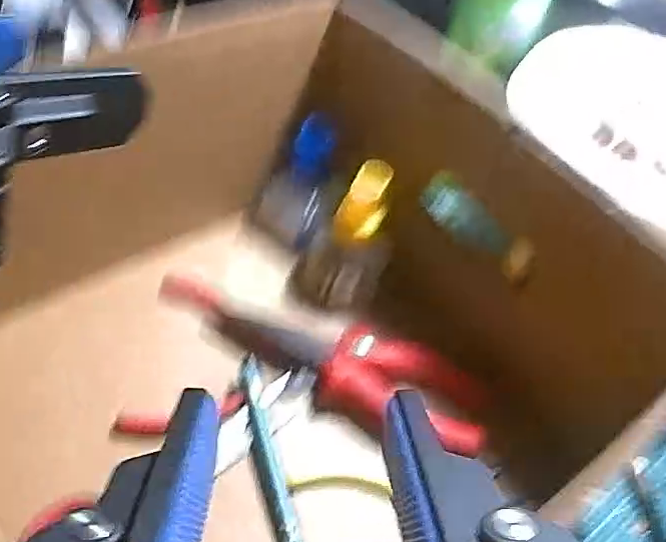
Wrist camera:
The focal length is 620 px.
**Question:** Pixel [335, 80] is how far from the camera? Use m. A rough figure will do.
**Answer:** Approx. 0.35 metres.

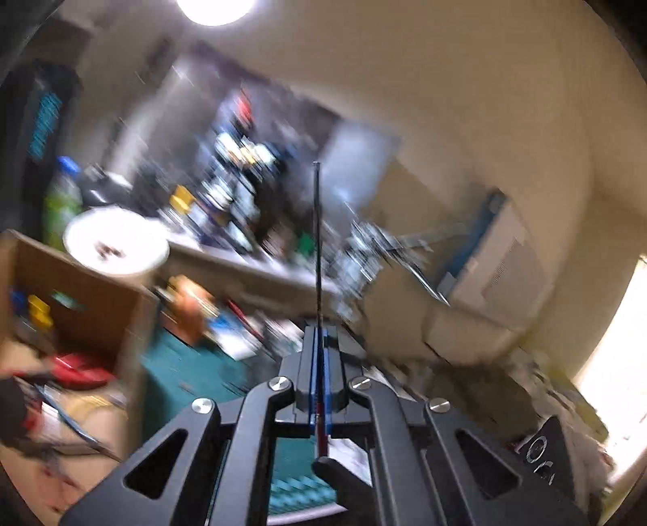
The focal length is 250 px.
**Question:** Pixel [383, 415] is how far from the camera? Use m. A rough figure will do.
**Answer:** Approx. 0.06 metres.

